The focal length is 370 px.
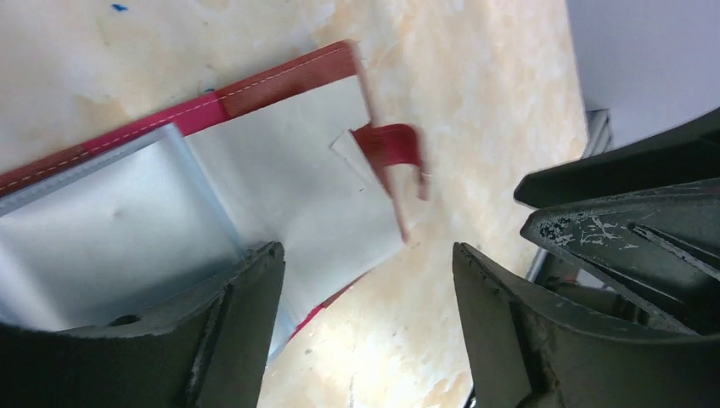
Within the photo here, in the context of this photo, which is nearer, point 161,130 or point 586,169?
point 161,130

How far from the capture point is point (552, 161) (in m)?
0.37

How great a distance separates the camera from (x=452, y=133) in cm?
24.4

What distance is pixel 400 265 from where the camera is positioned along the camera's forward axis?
0.21m

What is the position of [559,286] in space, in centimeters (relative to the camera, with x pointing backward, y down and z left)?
(-34.3, 7.8, -18.2)

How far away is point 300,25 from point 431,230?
0.14 metres

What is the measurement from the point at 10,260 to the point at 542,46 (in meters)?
0.40

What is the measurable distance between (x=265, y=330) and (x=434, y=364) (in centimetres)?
15.5

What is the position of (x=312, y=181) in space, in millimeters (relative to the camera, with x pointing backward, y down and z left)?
(-164, -10, 24)

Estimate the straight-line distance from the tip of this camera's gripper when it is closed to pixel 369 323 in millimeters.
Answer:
66

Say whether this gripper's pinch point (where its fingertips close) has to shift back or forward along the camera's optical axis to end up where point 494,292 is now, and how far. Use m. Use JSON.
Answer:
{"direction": "back", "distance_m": 0.050}

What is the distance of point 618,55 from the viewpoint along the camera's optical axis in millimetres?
454

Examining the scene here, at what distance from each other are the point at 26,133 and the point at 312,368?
0.14 metres

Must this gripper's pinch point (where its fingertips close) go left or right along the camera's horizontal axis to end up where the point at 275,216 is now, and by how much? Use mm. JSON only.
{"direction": "left", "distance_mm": 38}

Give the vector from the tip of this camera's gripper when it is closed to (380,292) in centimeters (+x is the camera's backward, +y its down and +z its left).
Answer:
(-5.4, 3.0, -0.8)

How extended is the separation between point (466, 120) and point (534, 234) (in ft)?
0.45

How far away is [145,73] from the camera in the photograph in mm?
118

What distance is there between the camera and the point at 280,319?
15.8 cm

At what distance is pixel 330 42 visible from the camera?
171 mm

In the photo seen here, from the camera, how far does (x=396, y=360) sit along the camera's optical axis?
8.44 inches

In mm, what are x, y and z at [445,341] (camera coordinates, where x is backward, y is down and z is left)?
(-251, 94, -54)

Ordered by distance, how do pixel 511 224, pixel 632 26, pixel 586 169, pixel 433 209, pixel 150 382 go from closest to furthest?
pixel 150 382 < pixel 586 169 < pixel 433 209 < pixel 511 224 < pixel 632 26

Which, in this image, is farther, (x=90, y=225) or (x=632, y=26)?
(x=632, y=26)

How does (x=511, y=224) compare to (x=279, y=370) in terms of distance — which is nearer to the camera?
(x=279, y=370)

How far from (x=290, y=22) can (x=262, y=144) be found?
5.5 cm

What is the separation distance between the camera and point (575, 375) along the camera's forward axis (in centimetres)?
6.1

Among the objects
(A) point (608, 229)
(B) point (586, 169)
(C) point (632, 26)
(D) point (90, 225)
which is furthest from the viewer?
(C) point (632, 26)
